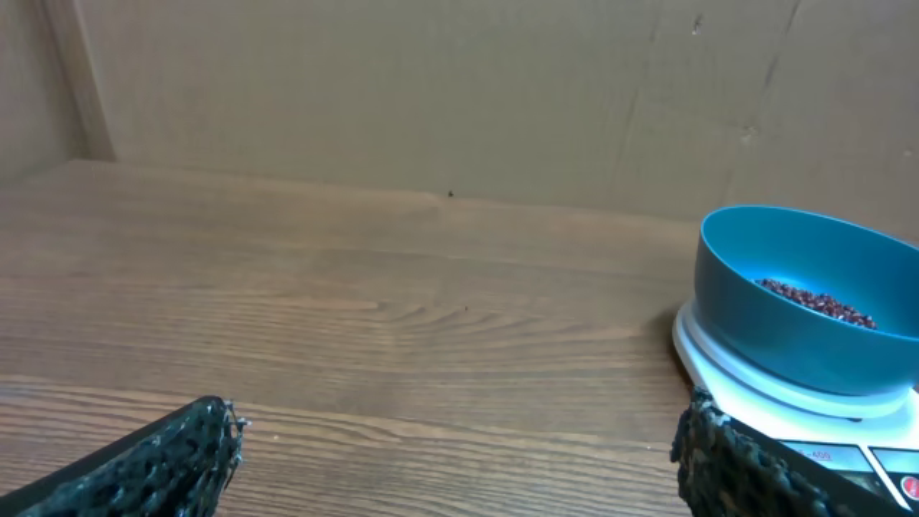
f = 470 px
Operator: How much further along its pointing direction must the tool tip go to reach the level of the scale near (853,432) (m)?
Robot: 0.138
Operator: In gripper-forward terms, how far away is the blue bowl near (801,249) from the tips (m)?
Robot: 0.277
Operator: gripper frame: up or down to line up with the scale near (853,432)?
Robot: down
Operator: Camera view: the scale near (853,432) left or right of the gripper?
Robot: right
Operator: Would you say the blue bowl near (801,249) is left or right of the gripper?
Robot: right
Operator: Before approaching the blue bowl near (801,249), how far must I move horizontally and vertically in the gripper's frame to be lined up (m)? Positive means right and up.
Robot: (0.282, -0.088)
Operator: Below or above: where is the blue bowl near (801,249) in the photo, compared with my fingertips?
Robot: above
